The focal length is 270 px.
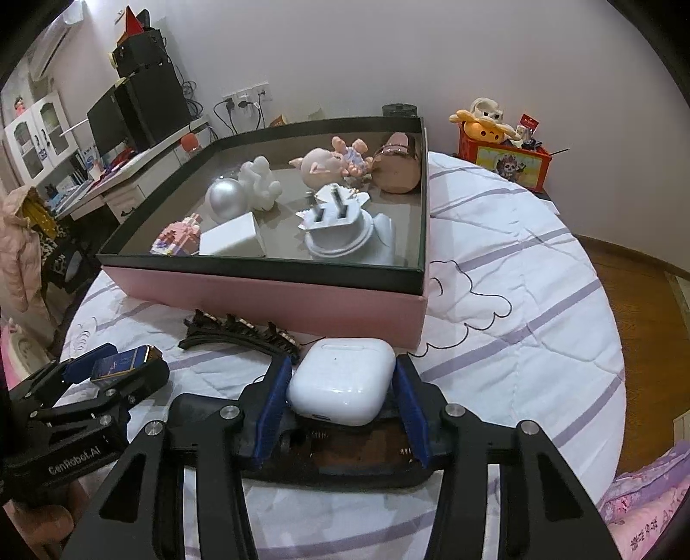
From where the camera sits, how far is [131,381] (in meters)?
0.109

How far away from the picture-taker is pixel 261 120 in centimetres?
98.1

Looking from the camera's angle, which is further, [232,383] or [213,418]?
[232,383]

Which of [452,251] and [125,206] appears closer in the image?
[452,251]

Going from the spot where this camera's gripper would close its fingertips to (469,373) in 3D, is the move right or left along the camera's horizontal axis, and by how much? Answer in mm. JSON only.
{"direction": "right", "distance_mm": 67}

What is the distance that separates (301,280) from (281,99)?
1162 mm

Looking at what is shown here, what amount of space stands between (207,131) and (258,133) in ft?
3.574

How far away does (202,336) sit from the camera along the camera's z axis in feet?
0.533

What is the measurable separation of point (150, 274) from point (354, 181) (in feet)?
0.624

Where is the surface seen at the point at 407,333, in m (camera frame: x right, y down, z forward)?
(0.033, 0.019, 0.129)

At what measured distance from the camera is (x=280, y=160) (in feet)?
1.005

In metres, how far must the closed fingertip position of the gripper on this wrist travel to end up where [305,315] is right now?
0.034

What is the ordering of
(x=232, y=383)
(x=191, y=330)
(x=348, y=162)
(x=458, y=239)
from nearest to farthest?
(x=232, y=383), (x=191, y=330), (x=458, y=239), (x=348, y=162)

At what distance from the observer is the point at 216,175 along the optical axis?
1.053ft

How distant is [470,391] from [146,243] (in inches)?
12.55

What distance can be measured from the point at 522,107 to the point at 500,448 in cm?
121.3

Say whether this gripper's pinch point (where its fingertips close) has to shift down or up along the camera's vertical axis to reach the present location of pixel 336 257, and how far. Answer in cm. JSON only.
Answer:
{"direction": "up", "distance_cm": 5.5}

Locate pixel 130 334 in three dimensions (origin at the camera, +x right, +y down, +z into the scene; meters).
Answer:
(-0.185, 0.034, 0.179)

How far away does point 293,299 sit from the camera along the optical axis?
0.130 metres

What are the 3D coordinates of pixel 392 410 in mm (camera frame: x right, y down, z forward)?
(24, 52, 111)

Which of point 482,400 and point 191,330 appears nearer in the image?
point 482,400

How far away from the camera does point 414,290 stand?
0.349 ft

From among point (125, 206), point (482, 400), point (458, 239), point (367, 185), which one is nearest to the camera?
point (482, 400)

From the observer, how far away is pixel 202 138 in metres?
0.995

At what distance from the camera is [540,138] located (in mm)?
733

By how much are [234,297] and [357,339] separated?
0.245 ft

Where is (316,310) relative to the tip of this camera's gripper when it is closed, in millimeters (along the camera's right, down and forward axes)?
(-13, -29, 4)
